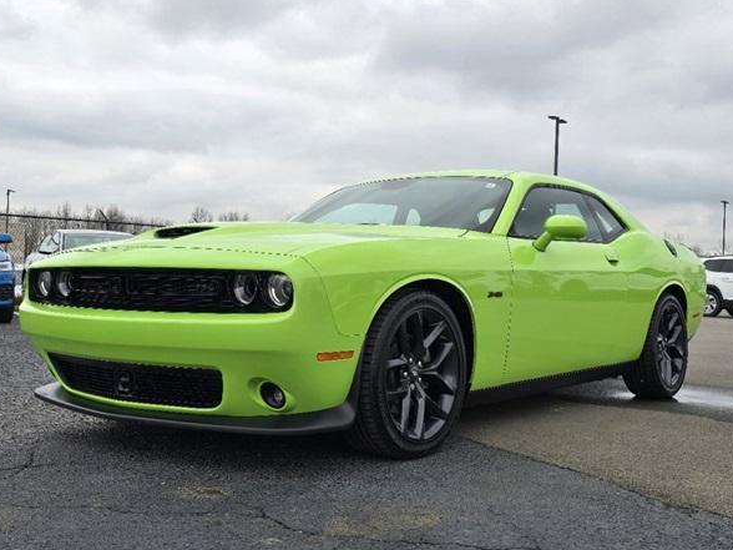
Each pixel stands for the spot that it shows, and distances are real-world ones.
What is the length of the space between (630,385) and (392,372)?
2.67 metres

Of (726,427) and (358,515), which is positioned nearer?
(358,515)

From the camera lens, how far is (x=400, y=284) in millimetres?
3657

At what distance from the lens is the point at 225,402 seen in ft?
11.1

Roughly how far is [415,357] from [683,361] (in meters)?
2.96

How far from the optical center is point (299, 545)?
8.72ft

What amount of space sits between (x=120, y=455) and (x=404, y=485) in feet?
4.02

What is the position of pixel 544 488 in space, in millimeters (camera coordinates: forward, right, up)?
(3396, 689, -827)

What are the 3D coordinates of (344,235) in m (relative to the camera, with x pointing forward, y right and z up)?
(3.91, -0.10, 0.18)

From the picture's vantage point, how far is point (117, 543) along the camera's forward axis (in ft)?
8.67

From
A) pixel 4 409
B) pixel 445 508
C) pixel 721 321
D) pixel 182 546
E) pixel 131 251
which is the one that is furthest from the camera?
pixel 721 321

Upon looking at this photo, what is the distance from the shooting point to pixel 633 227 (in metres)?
5.78

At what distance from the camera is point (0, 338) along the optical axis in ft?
26.9

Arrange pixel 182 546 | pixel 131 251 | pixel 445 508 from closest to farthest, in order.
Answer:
pixel 182 546 → pixel 445 508 → pixel 131 251

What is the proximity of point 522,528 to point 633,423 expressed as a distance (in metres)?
2.16

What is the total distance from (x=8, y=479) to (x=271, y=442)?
1137 mm

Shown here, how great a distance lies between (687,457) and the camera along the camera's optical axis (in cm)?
403

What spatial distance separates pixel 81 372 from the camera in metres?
3.79

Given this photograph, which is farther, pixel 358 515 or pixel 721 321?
pixel 721 321

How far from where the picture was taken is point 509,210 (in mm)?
4601

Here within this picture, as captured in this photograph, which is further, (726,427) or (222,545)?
(726,427)

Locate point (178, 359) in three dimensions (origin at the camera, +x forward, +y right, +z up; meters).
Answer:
(3.36, -0.72, -0.33)

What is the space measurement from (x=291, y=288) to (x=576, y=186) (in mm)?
2775
